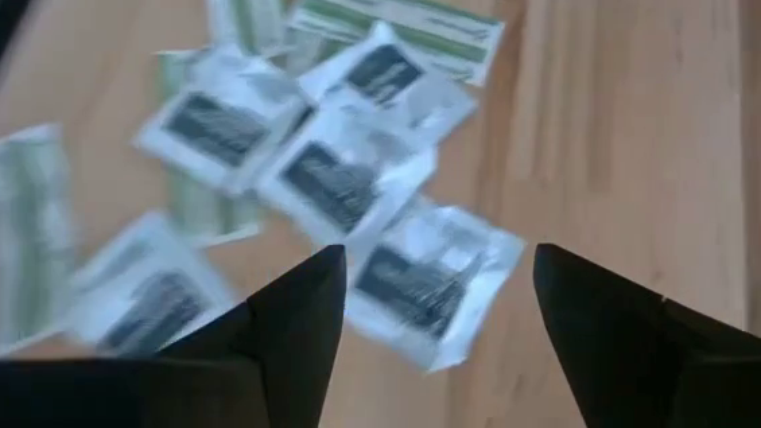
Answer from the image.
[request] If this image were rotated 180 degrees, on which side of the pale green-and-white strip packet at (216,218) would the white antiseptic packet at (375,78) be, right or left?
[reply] left
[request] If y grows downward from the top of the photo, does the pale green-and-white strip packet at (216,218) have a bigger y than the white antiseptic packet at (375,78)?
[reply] yes
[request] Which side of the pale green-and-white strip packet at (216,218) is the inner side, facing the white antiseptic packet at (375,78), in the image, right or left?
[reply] right
